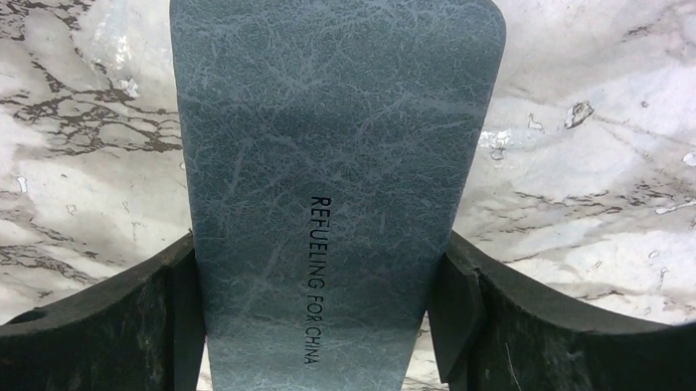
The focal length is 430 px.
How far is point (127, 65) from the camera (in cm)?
12.2
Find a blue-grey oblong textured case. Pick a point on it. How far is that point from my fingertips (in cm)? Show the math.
Where the fingertips would meet: at (321, 232), depth: about 14.9 cm
Blue-grey oblong textured case: at (339, 51), depth: about 8.1 cm
Forward = object depth - fingertip depth = 8.1 - 14.9 = -6.8 cm
Right of the fingertips: about 0.7 cm
Down from the fingertips: about -4.2 cm
Distance = sqrt(forward^2 + right^2 + down^2) = sqrt((-6.8)^2 + 0.7^2 + (-4.2)^2) = 8.0 cm
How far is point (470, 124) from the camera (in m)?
0.089
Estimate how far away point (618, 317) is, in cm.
7.0
